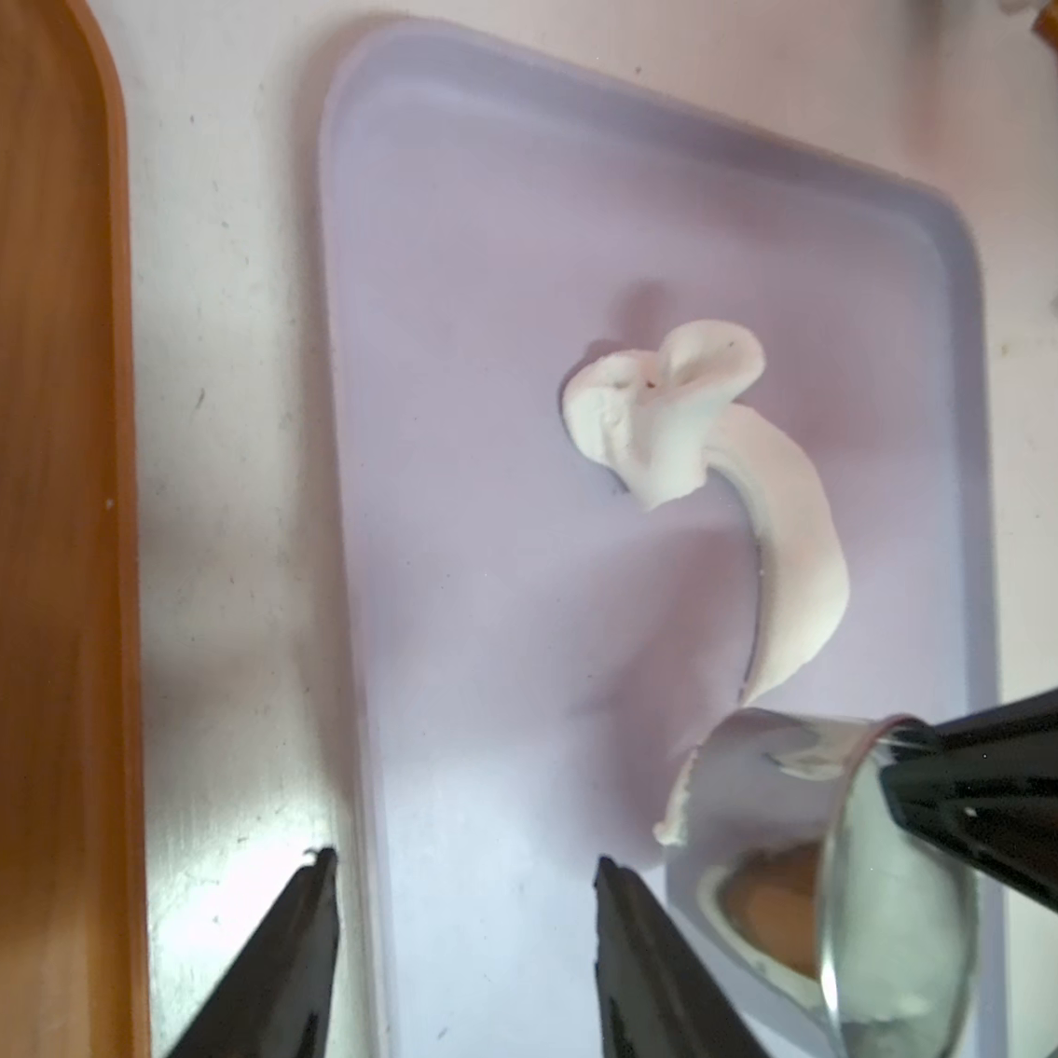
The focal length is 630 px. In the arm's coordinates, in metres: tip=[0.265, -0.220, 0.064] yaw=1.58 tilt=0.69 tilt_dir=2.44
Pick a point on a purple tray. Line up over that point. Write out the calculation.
Purple tray: at (433, 388)
Where the gripper would land: (350, 795)
Offset right in the image ≈ 0.020 m
Offset up in the image ≈ 0.089 m
Image right, in the arm's axes = (cos(yaw), sin(yaw)) = (cos(1.58), sin(1.58)) = (-0.009, 1.000)
Image up, in the arm's axes = (-sin(yaw), cos(yaw)) = (-1.000, -0.009)
Move = offset right × image right + offset up × image up = 0.020 × (-0.009, 1.000) + 0.089 × (-1.000, -0.009) = (-0.089, 0.019) m
New position = tip + move = (0.265, -0.220) + (-0.089, 0.019) = (0.176, -0.201) m
Length of the move = √((-0.089)² + 0.019²) = 0.091 m
Lined up before the move (within 0.02 m)? 0.091 ≥ 0.02, so no
